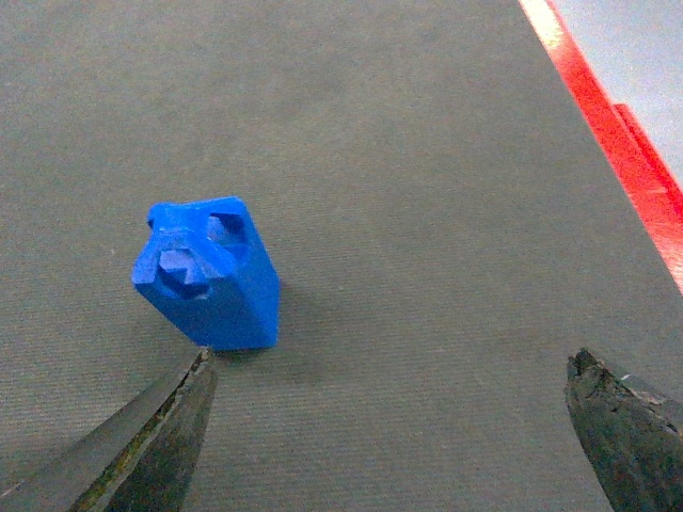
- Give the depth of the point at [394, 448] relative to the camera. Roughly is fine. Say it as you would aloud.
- two hundred ten millimetres
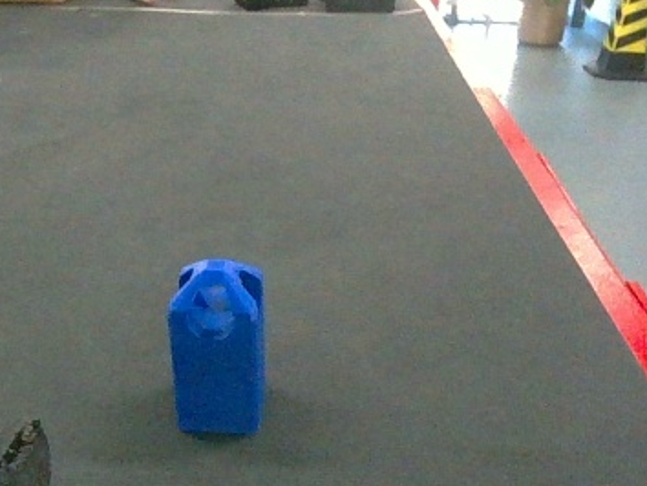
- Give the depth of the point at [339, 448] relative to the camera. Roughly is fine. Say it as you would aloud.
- three hundred eighty-three millimetres
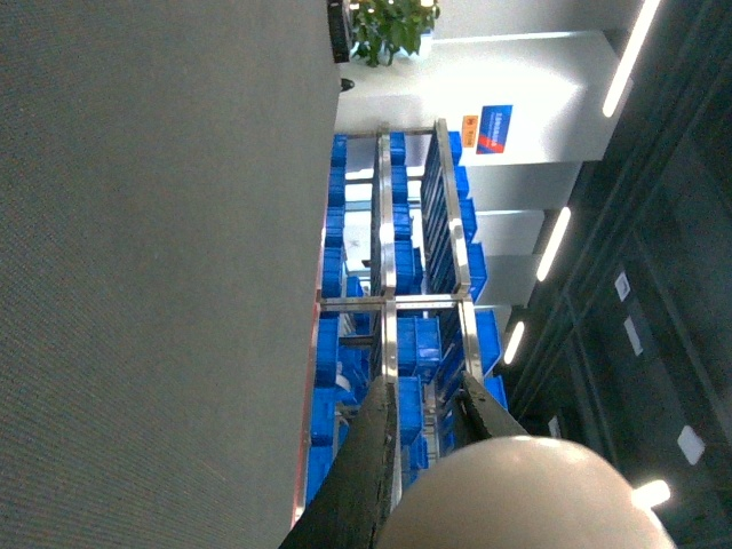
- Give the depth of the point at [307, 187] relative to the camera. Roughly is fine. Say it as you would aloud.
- eight hundred twenty-five millimetres
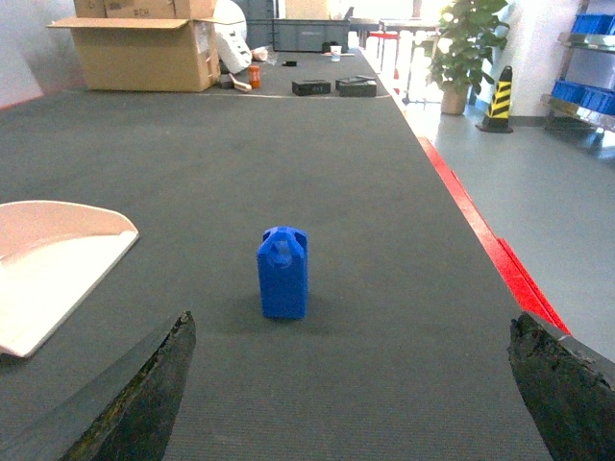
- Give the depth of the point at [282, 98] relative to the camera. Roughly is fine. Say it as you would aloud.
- one thousand three hundred sixty-three millimetres
